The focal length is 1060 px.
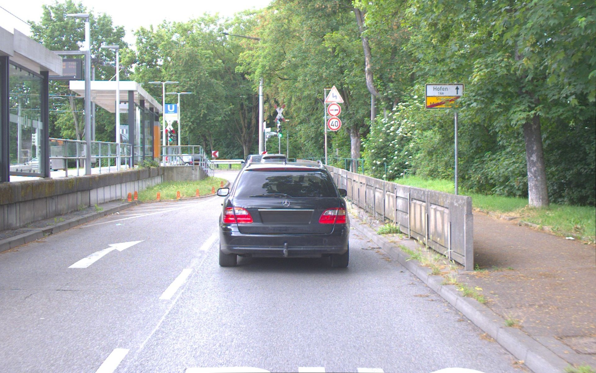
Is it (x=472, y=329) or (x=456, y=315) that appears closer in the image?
(x=472, y=329)

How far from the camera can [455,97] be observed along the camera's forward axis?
1068 inches

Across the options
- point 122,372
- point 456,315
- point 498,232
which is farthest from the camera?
point 498,232

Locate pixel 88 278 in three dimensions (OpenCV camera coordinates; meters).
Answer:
(-2.64, 1.20, 13.51)

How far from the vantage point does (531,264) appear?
14.0 meters

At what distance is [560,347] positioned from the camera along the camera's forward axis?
26.8 ft

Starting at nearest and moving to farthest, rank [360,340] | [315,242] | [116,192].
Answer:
[360,340], [315,242], [116,192]

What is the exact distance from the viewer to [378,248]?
18.3 m

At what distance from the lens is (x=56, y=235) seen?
19.8 m

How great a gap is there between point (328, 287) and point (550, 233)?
24.0 ft

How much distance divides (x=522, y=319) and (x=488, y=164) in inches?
863

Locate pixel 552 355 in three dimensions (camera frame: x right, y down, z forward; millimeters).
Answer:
(1906, 1271, 7902)

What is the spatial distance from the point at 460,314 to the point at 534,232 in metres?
8.90

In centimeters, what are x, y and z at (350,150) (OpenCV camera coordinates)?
(341, -196, 6627)

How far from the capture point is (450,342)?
8.97m

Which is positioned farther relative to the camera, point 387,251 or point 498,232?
point 498,232

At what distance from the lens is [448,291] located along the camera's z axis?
12.1 m

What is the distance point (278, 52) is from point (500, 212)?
45360 mm

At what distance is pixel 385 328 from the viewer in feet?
32.6

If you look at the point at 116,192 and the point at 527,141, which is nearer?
the point at 527,141

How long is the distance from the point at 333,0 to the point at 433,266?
3264 centimetres

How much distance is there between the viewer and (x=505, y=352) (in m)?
8.53

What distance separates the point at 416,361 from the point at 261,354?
122cm
